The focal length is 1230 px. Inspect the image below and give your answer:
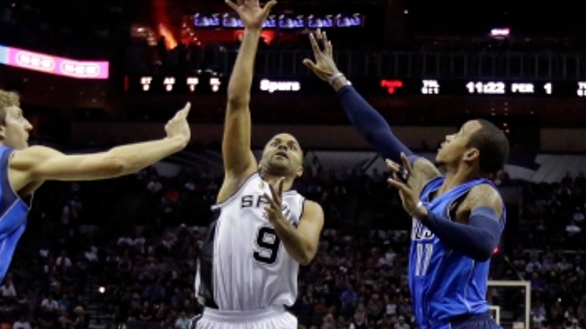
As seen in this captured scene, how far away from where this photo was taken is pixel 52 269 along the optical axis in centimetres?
2932

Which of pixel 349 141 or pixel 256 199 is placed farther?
pixel 349 141

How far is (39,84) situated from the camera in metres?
37.8

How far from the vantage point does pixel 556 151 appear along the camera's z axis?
36.6 metres

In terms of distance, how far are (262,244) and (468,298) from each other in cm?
137

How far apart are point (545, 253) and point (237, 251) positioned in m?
24.9

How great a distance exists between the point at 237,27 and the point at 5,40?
981 centimetres

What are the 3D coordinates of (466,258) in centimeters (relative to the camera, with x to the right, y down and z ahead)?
(84, 45, 593)

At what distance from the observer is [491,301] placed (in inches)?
870

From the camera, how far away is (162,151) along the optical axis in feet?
18.3

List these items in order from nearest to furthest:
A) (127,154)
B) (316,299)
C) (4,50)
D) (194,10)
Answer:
(127,154), (316,299), (4,50), (194,10)

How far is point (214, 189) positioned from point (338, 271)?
6.19 meters

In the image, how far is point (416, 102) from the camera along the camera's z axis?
3741cm

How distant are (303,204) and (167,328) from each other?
1976 centimetres

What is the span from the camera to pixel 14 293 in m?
27.0

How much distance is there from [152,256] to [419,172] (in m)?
24.1

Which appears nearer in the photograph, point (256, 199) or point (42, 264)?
point (256, 199)

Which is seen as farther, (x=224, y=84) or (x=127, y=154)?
(x=224, y=84)

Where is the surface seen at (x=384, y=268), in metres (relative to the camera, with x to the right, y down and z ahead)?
(2.20, 2.48, 29.50)

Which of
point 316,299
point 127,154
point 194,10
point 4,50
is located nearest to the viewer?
point 127,154

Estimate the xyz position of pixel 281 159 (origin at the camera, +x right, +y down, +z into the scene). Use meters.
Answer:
(-0.06, -0.03, 6.84)

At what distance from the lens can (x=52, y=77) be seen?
37.1 meters

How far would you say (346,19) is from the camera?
4019 cm
